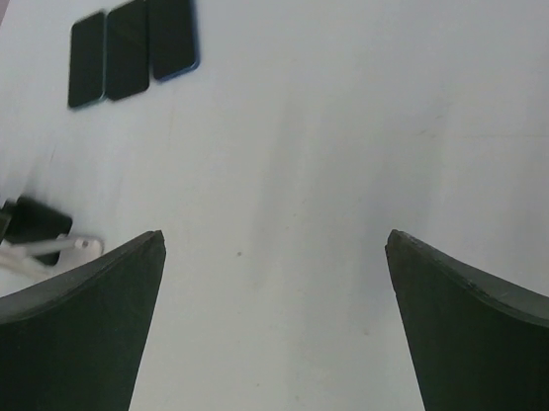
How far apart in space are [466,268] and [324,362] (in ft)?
0.889

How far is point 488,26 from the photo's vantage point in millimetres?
347

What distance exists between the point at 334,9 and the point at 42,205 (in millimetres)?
453

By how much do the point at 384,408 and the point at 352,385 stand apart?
1.18 inches

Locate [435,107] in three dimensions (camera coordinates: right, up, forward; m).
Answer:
(0.149, 0.091, 0.351)

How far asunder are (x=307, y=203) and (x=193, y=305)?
0.162 metres

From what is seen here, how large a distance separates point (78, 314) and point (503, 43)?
393mm

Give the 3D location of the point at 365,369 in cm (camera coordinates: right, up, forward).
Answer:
(7.8, -14.1, 33.2)

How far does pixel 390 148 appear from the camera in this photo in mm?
361

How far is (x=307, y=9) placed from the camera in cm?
42.9

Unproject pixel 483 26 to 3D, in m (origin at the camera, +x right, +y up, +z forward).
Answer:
(0.193, 0.166, 0.349)

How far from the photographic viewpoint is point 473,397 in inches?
3.38

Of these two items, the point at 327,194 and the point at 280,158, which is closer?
the point at 327,194

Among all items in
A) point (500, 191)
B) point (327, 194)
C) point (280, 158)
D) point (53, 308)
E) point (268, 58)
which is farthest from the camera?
point (268, 58)

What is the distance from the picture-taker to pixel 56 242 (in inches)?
19.18

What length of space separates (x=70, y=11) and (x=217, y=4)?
0.935 feet

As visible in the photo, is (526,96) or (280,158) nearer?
(526,96)

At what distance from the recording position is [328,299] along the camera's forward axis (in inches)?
14.00

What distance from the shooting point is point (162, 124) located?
0.479 meters

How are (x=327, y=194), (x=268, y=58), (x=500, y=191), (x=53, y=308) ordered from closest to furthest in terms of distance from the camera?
(x=53, y=308), (x=500, y=191), (x=327, y=194), (x=268, y=58)

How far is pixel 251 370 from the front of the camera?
37.1cm

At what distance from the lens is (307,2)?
43.1 cm

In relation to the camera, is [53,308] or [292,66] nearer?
[53,308]
